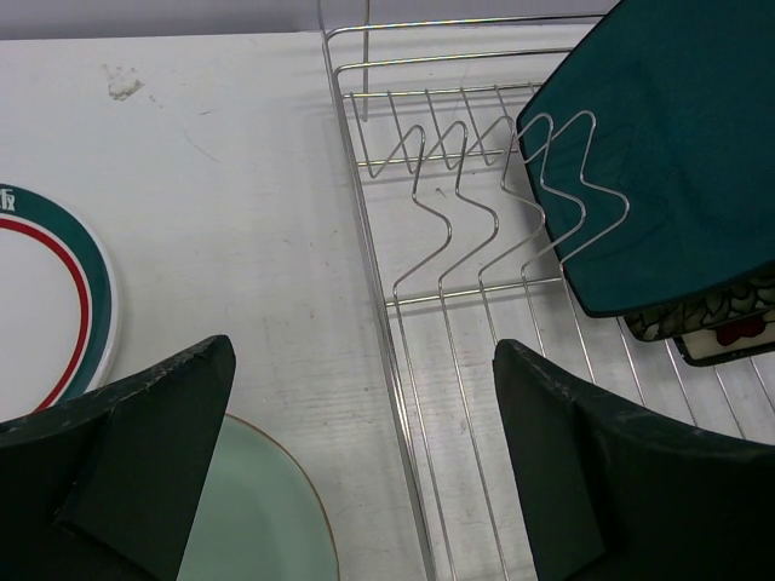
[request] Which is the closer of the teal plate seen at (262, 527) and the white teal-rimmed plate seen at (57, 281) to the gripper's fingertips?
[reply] the teal plate
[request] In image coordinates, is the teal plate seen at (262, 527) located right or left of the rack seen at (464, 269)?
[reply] left
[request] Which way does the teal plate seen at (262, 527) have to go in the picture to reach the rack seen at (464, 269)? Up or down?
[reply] up
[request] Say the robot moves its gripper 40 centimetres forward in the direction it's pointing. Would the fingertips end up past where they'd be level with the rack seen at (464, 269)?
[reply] yes
